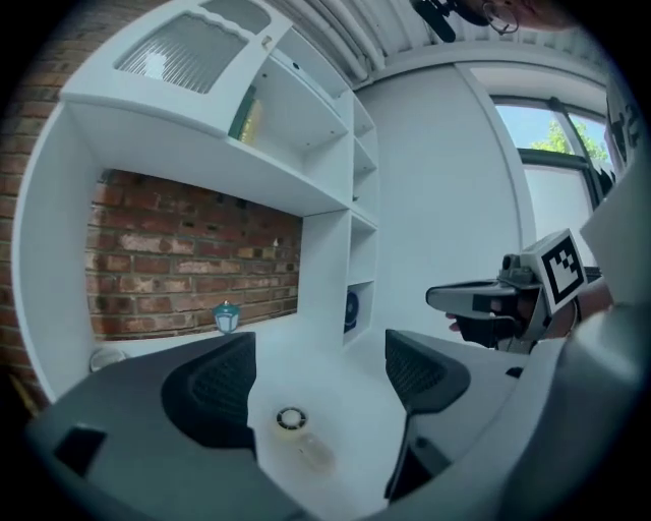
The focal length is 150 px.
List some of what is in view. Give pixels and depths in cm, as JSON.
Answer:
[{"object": "fan", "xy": [350, 309], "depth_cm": 66.7}]

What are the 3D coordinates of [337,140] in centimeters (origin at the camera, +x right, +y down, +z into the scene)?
(4.9, -49.5, 55.6)

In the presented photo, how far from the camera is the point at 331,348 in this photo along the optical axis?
542mm

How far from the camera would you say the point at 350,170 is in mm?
527

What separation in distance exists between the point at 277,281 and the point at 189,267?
36.6 cm

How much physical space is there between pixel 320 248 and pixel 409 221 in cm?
50.5

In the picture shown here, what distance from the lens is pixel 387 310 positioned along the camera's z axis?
0.778 m

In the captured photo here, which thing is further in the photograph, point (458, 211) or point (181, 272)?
point (458, 211)

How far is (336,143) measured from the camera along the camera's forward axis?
0.558 m

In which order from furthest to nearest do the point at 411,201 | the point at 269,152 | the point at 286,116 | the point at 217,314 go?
the point at 411,201
the point at 269,152
the point at 286,116
the point at 217,314

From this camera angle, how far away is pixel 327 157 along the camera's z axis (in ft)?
1.915

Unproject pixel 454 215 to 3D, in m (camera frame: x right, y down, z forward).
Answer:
(0.641, -0.216, 0.623)

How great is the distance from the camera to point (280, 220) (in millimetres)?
689

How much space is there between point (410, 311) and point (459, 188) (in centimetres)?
69.2

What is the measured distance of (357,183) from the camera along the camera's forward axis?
81.8cm

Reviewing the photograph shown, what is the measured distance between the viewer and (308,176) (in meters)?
0.641

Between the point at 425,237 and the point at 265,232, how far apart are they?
765 mm

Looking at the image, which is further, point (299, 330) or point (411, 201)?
point (411, 201)
